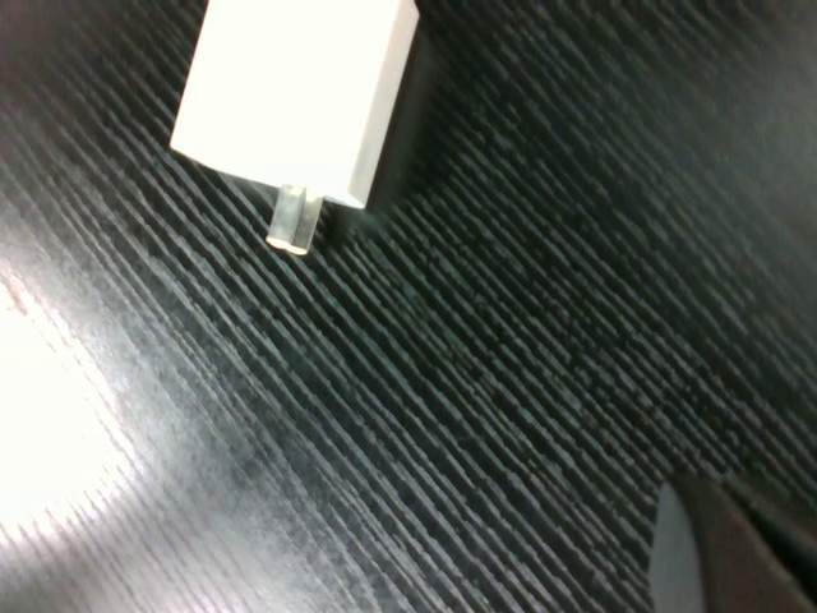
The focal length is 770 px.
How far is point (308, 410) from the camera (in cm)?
19.7
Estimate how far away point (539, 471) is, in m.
0.19
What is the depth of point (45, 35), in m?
0.22
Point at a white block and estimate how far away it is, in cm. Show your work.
Position in the image: (295, 91)
Edges: (194, 54), (392, 110)
Apparent size = √((392 − 194)² + (110 − 54)²) = 206 px
Real size ≈ 4.9 cm
Distance = focal length × real size / apparent size = 770 × 4.9 / 206 = 18.3 cm
